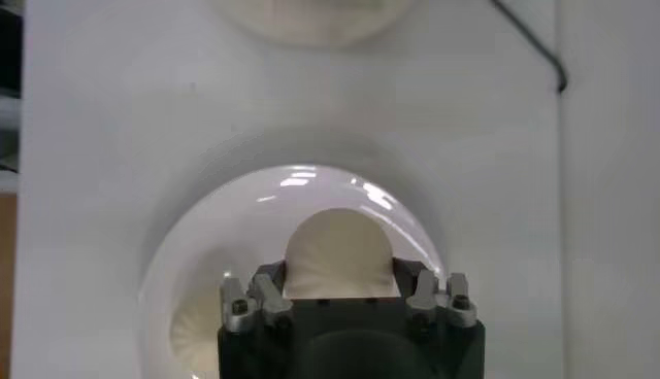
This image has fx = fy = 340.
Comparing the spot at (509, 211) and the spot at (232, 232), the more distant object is the spot at (509, 211).
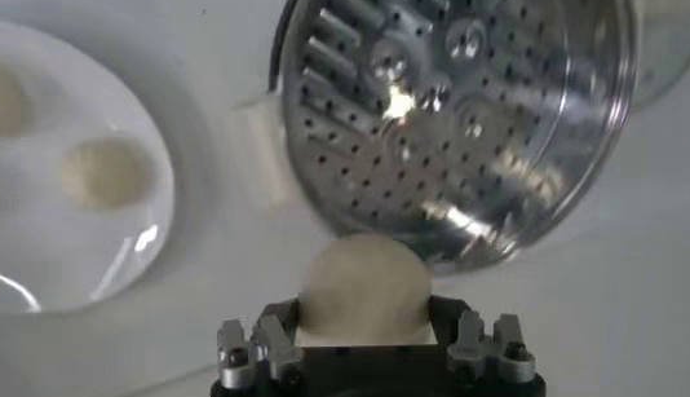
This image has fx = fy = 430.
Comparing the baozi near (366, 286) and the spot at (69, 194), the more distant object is the spot at (69, 194).
